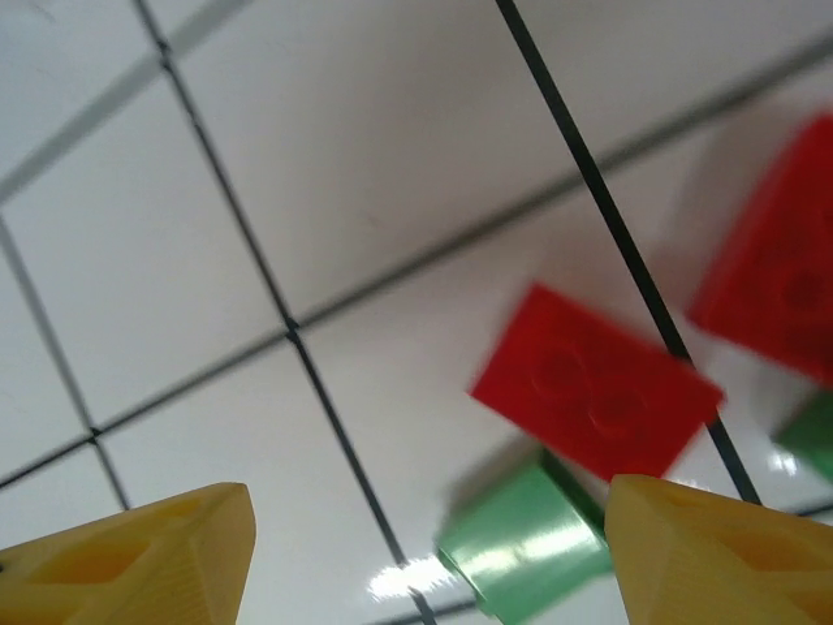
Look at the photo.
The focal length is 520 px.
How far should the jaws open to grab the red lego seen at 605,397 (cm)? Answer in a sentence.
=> To fit around the red lego seen at 605,397, the fingers should spread 3.3 centimetres.
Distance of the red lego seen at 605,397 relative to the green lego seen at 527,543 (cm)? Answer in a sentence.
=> The vector from the green lego seen at 527,543 to the red lego seen at 605,397 has a length of 4.8 centimetres.
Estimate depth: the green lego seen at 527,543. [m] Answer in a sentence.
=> The estimated depth of the green lego seen at 527,543 from the camera is 0.137 metres.
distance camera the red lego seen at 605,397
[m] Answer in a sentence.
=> Along the camera's viewing axis, the red lego seen at 605,397 is 0.118 metres out.
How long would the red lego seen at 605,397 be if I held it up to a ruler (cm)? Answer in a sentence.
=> The estimate for the length of the red lego seen at 605,397 is 4.7 centimetres.
